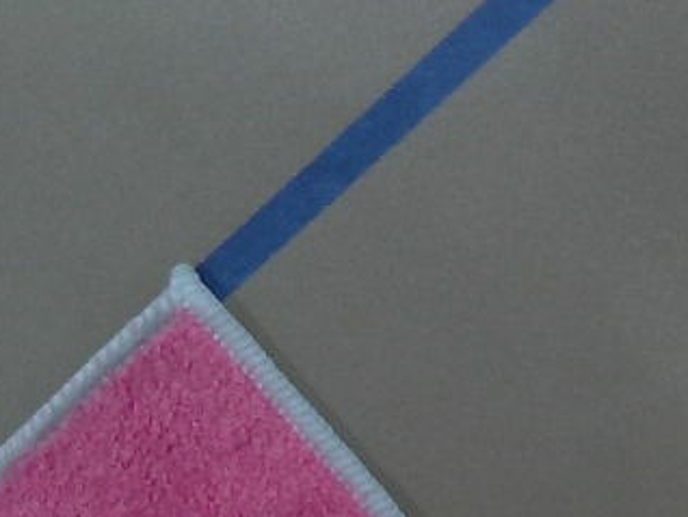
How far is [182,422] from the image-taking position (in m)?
0.23

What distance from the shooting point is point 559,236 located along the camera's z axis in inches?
8.39

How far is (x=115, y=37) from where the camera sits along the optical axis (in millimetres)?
240

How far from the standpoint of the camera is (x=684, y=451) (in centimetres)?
20.5

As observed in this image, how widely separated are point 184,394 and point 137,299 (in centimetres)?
2.5

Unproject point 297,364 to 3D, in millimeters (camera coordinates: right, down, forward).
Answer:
(-11, 24, 226)

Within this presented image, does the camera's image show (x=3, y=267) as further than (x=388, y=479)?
Yes

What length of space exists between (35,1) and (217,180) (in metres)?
0.06

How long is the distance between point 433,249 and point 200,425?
0.07m

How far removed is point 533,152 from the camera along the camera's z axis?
0.21 m

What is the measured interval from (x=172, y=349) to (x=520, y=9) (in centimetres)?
10.8

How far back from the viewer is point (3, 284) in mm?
245

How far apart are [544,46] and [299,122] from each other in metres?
0.06

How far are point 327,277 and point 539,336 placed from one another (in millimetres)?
49

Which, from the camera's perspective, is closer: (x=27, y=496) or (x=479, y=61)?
(x=479, y=61)

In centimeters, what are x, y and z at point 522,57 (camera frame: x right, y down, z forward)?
(3.8, -4.3, 21.6)

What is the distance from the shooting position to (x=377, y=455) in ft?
0.72

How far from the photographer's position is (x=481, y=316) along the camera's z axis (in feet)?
0.71

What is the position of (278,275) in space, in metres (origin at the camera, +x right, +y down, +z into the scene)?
(-0.015, 0.004, 0.228)

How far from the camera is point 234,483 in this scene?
22.6 cm
